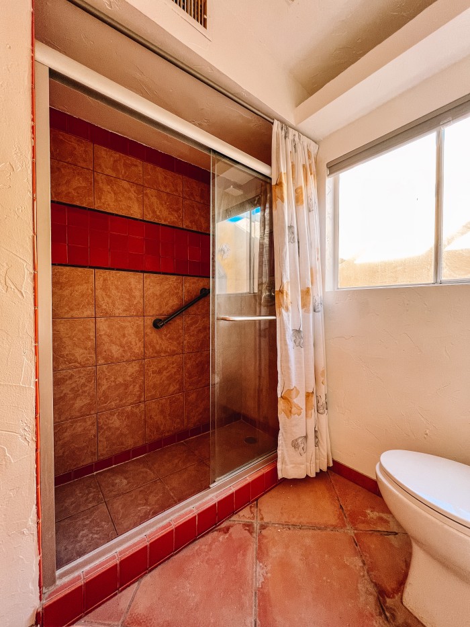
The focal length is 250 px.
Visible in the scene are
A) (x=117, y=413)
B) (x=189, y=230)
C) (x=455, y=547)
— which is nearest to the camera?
(x=455, y=547)

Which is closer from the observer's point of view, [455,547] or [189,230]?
[455,547]

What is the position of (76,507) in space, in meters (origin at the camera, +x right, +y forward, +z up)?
(-0.83, 1.30, -1.01)

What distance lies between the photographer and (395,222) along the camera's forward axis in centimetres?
132

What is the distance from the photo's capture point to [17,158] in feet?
2.36

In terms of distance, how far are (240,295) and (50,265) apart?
34.3 inches

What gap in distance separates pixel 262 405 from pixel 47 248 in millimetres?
1349

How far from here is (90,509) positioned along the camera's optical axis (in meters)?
1.28

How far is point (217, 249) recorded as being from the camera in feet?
4.17

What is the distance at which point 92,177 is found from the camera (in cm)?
155

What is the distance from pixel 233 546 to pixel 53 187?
206 cm

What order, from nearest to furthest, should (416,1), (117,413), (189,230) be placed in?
(416,1), (117,413), (189,230)

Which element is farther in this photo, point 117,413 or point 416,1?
point 117,413

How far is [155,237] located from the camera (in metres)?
1.82

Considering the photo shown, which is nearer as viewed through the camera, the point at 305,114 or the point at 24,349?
the point at 24,349

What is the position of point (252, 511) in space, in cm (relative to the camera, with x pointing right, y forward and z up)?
(9, 128, -102)

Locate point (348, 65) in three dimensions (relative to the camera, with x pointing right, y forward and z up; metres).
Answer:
(0.61, 1.34, 1.34)

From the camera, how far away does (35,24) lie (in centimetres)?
90

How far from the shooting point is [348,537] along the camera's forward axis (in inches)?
44.5

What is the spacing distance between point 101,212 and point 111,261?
31cm

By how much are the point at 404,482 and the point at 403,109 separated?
65.0 inches

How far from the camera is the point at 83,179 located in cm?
153

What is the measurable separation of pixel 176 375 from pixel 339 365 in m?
1.20
